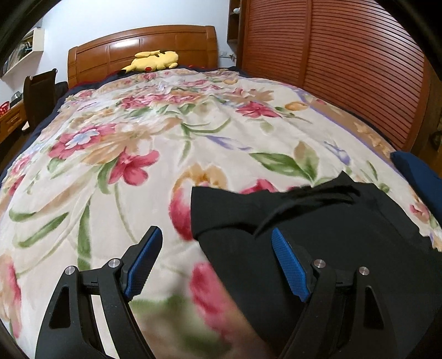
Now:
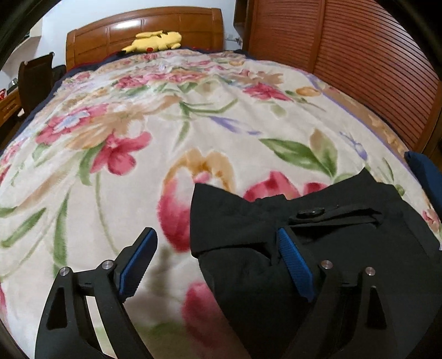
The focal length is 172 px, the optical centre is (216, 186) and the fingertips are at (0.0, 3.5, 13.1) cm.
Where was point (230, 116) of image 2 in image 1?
[224, 134]
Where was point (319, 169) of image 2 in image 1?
[301, 175]
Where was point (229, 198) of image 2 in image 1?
[222, 193]
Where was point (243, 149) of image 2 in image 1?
[235, 162]
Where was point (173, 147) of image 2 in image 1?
[178, 163]
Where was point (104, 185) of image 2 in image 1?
[122, 194]
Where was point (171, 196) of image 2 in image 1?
[179, 200]
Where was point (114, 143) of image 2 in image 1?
[127, 159]
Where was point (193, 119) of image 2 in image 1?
[193, 138]
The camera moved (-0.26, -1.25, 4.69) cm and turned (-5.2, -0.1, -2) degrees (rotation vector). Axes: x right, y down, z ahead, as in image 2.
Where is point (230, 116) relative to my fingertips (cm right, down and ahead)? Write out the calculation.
In image 1: (224, 134)
Lens distortion: small
With the camera's turn undone = (224, 134) rotated by (5.2, 0.1, 2) degrees = (227, 117)
Disparity in x = 227 - 230 = -3 px, too small to triangulate
Estimated depth ~ 26.8 cm
Right of the camera ~ 2.4 cm
Down from the camera ~ -11.7 cm
Offset = (right, down, depth) - fingertips = (2.4, -11.7, 26.8) - (0.0, 3.5, 13.1) = (2.4, -15.2, 13.7) cm
Would closing now pinch that exact spot? no
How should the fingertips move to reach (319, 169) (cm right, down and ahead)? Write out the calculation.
In image 1: (301, 175)
Lens distortion: too large to triangulate
Estimated depth ~ 19.9 cm
Right of the camera ~ 13.9 cm
Down from the camera ~ -2.2 cm
Offset = (right, down, depth) - fingertips = (13.9, -2.2, 19.9) - (0.0, 3.5, 13.1) = (13.9, -5.7, 6.8) cm
Would closing now pinch that exact spot? no
